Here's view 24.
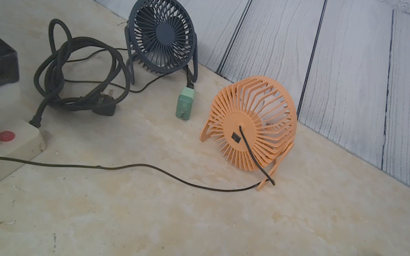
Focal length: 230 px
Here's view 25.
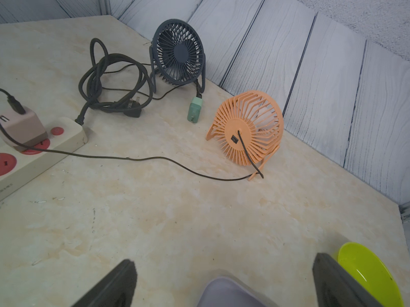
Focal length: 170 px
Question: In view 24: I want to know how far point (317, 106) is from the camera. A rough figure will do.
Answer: 534 millimetres

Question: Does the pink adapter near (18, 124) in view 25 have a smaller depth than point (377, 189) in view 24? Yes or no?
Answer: Yes

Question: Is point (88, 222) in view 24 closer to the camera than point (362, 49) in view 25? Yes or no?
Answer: Yes

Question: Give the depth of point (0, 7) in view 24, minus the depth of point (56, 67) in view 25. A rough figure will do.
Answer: 140 millimetres

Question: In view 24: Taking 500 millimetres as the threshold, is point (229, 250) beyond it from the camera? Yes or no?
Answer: No

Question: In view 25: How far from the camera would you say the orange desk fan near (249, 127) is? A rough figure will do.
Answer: 317 millimetres

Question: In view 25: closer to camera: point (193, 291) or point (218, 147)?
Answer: Point (193, 291)

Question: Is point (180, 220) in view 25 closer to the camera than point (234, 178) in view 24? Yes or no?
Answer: Yes

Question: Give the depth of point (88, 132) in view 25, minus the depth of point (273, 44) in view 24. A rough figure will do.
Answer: -192 millimetres

